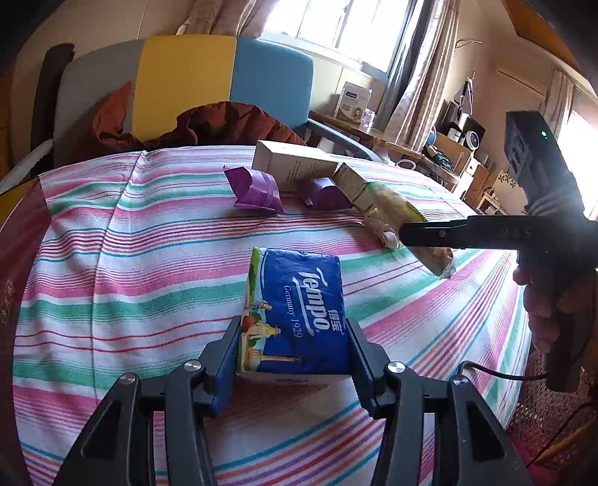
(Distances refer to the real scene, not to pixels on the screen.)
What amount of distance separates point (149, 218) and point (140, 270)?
6.7 centimetres

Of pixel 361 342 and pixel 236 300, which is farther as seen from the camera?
pixel 236 300

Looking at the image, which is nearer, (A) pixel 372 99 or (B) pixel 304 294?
(B) pixel 304 294

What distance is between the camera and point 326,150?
1.423 meters

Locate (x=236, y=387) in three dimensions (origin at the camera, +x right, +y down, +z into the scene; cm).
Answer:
(-2.9, 6.3, 9.9)

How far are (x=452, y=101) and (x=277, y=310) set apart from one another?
2.653 meters

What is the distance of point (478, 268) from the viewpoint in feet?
0.894

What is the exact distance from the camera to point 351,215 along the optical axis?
0.268 metres

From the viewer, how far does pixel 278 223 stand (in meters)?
0.214

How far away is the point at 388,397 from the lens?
0.206 feet

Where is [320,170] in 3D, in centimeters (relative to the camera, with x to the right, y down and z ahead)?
(3.4, -11.4, 27.2)

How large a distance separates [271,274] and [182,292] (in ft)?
0.203

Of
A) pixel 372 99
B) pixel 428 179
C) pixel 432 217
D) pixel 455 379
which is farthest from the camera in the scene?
pixel 372 99

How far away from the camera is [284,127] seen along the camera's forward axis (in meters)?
0.531

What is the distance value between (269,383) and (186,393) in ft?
0.174

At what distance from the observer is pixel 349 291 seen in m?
0.171

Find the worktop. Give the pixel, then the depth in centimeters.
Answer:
(112,262), 13.2 centimeters

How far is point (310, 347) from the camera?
0.095m
